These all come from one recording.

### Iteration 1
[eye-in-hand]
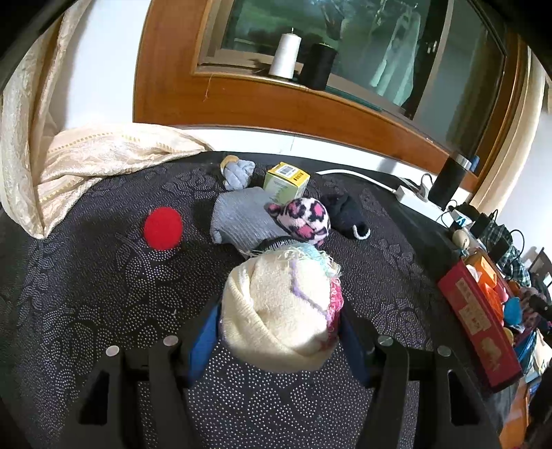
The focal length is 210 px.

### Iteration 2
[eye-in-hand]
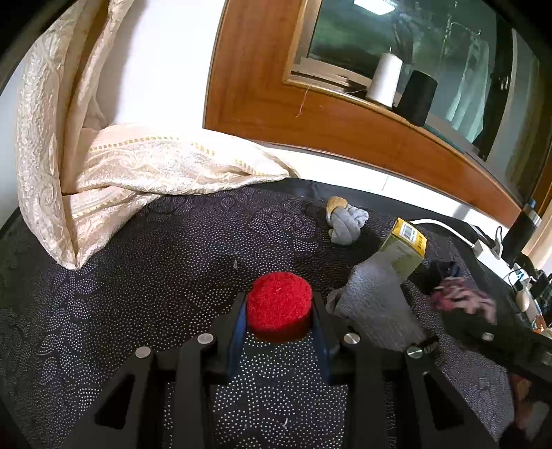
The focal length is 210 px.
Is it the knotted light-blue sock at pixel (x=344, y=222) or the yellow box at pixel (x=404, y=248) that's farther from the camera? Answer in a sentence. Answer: The knotted light-blue sock is further away.
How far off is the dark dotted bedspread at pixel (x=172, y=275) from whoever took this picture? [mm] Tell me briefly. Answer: Maybe 165 mm.
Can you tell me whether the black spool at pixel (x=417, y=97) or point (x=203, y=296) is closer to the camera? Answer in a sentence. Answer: Point (x=203, y=296) is closer.
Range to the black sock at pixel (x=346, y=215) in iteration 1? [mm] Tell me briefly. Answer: Maybe 265 mm.
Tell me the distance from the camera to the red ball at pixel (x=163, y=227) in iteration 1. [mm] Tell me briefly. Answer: Maybe 173 mm.
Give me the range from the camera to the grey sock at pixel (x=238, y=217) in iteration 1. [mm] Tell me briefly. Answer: Somewhere near 189 mm.
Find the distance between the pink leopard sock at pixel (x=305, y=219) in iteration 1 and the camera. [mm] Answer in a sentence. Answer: I'd estimate 185 mm.
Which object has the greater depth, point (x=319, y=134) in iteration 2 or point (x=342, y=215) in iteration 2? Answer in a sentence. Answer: I think point (x=319, y=134) in iteration 2.
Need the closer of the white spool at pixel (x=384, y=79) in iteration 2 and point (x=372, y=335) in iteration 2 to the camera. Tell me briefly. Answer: Should be point (x=372, y=335) in iteration 2.
